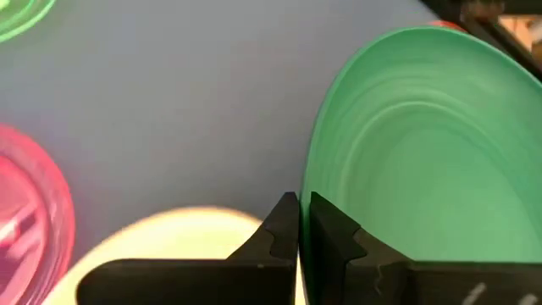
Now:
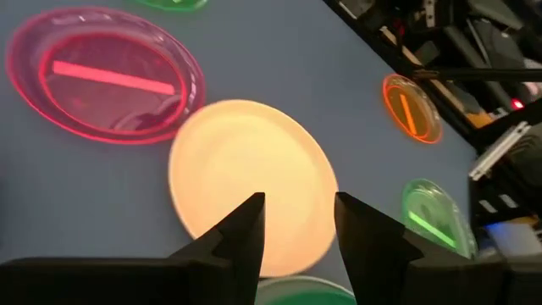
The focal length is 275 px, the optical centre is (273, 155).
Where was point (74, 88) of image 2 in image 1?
out of view
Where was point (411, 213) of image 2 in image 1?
hidden
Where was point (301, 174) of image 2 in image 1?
hidden
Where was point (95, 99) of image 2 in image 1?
out of view
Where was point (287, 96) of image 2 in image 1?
[250, 134]
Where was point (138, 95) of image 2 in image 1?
out of view
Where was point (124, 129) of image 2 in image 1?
out of view
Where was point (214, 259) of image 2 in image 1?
on the gripper
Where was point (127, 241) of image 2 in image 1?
out of view
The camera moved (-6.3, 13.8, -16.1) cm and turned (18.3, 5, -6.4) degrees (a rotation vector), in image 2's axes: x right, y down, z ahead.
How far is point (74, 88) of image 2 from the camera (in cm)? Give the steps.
Same point in image 1: out of view, so can't triangulate
Depth by eye ~ 24.1 cm
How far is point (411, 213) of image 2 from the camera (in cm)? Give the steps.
Same point in image 1: hidden, so can't triangulate
Depth by eye ~ 41.1 cm
